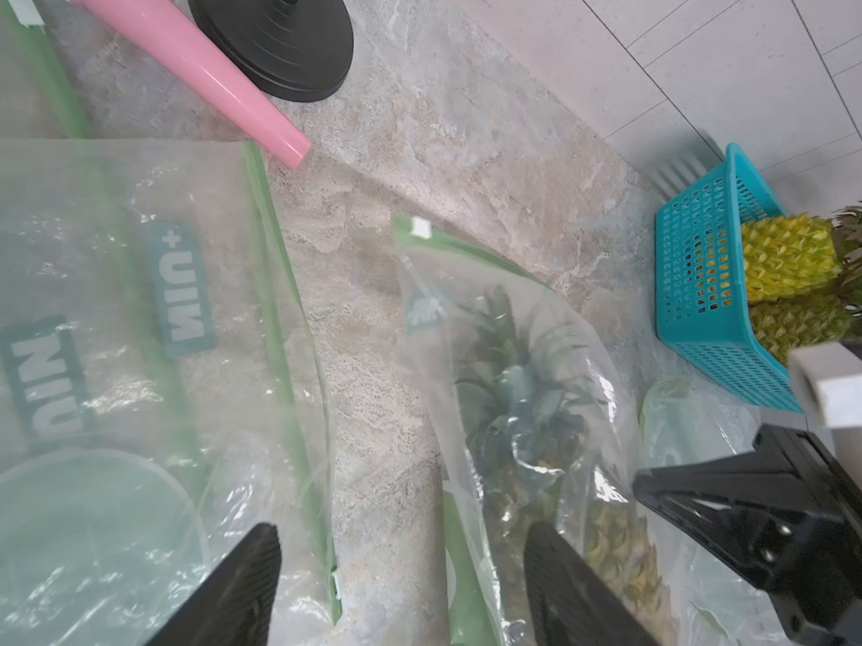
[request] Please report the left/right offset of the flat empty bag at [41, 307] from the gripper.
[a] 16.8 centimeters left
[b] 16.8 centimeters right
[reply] [a]
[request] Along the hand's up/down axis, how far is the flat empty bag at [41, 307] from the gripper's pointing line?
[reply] 0.8 centimeters up.
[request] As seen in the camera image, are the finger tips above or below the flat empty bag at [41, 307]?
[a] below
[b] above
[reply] [a]
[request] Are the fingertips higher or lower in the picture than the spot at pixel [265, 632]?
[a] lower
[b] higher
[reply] [b]
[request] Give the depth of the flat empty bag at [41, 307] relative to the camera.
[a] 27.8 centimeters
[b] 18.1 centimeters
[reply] [b]
